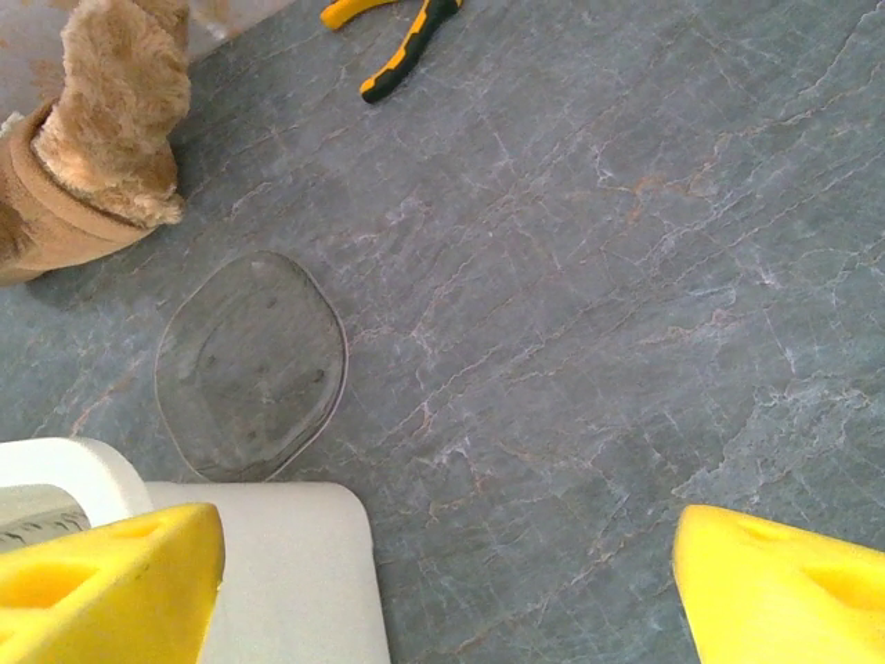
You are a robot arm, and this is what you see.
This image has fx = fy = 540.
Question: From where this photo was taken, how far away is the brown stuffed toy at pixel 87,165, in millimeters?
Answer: The depth is 341 mm.

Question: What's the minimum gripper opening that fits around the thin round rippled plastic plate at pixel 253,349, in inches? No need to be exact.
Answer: 6 in or so.

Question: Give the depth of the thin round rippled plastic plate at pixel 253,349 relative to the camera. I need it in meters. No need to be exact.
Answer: About 0.37 m from the camera.

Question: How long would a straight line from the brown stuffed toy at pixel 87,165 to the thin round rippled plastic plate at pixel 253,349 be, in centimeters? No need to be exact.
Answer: Somewhere around 16 cm.

